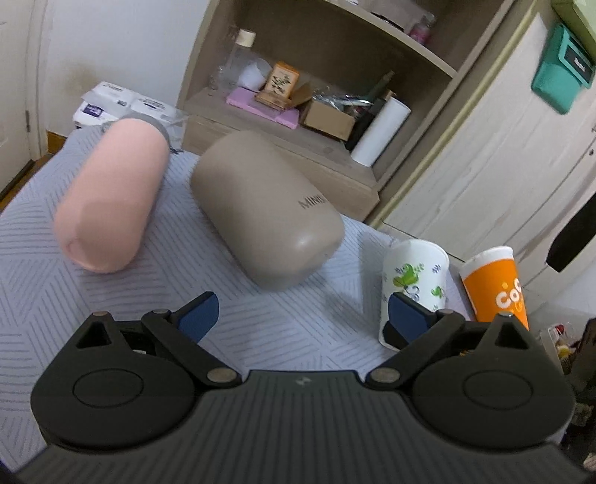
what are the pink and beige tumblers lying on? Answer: a pale patterned cloth
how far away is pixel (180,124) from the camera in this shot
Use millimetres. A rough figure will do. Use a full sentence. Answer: By my estimate, pixel (180,124) is 523 mm from the camera.
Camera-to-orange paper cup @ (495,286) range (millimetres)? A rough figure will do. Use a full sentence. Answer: The camera is separated from the orange paper cup @ (495,286) by 280 mm.
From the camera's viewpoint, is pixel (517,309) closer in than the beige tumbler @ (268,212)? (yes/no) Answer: no
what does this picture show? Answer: a black gripper in front of a cloth-covered table with a few cups and tumblers on it.
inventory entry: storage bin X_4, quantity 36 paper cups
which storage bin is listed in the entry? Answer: bin X_4
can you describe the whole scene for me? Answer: a black gripper reaches in from the bottom of the view over a table with a pale patterned cloth. a pink tumbler, a beige tumbler and a couple of paper cups are on the table. behind them there's a wooden shelf unit holding assorted small items, plus some white doors.
